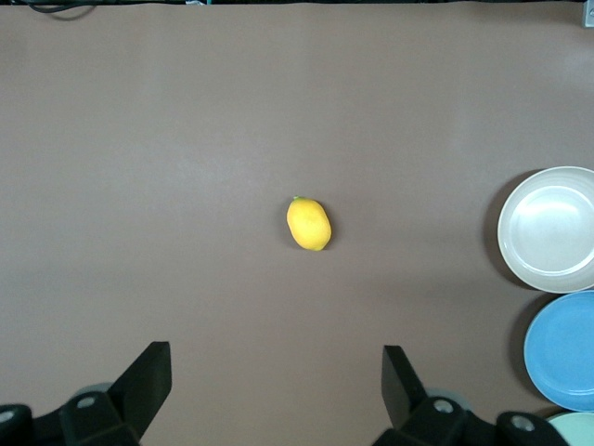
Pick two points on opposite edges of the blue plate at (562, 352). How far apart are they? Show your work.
Physical size ~ 17.5 cm
Opposite edges: (558, 297), (558, 404)
Size in pixels = 404 - 297 = 107 px
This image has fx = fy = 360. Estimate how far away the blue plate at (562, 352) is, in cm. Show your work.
Depth = focal length * physical size / size in pixels = 360 * 17.5 / 107 = 58.9 cm
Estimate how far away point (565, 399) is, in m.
0.582
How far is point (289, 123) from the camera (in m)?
0.598
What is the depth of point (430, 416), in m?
0.101
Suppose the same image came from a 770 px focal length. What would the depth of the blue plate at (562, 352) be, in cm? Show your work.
Depth = focal length * physical size / size in pixels = 770 * 17.5 / 107 = 125.9 cm
